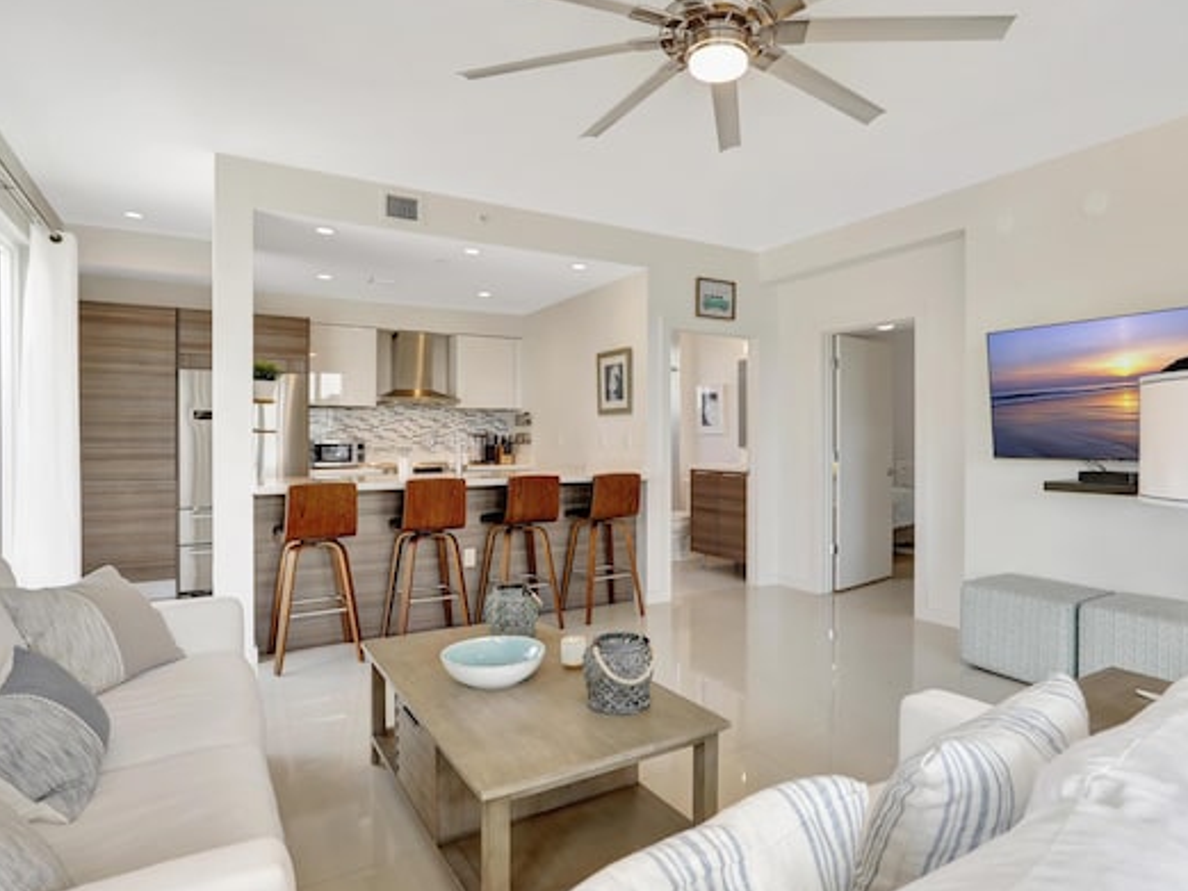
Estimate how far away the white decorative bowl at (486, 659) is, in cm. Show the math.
Edges: (439, 656), (544, 656)
Actual size ≈ 32.6 cm
Apparent size = 544 − 439 = 105 px
Focal length ≈ 710 px
Distance from the camera = focal length × actual size / apparent size = 710 × 32.6 / 105 = 220.4 cm
